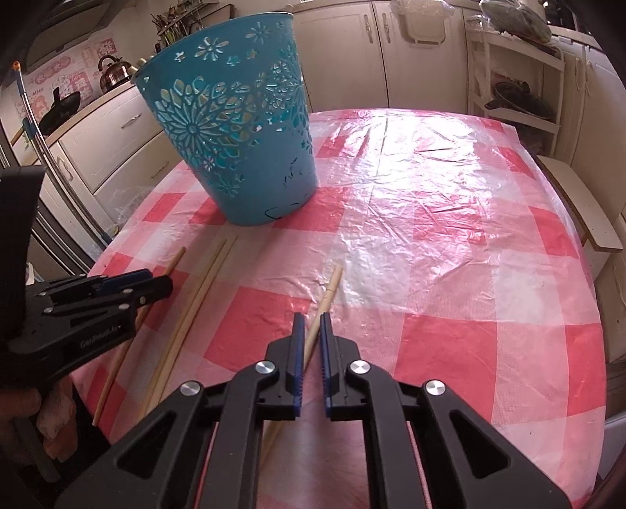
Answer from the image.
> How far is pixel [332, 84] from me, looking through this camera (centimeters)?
Approximately 87.4 centimeters.
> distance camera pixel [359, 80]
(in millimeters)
Approximately 826 millimeters.
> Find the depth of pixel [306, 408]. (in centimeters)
Approximately 10.3 centimeters.
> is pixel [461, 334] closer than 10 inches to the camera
Yep.
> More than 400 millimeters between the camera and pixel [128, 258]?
Nope.
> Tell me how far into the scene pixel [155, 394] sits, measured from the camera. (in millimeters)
Approximately 117 millimeters.
